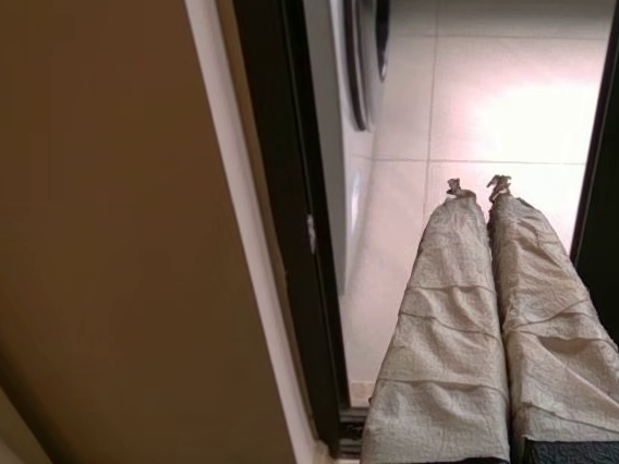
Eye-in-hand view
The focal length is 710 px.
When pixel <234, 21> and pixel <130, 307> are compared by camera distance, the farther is pixel <130, 307>.
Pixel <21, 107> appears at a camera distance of 0.706 metres.
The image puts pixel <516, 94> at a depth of 1.897 metres.
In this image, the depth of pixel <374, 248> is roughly 1.543 metres.
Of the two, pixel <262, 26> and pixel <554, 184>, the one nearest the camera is pixel <262, 26>.
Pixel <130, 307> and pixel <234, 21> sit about 0.390 metres from each other.
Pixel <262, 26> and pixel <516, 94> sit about 1.375 metres from each other.
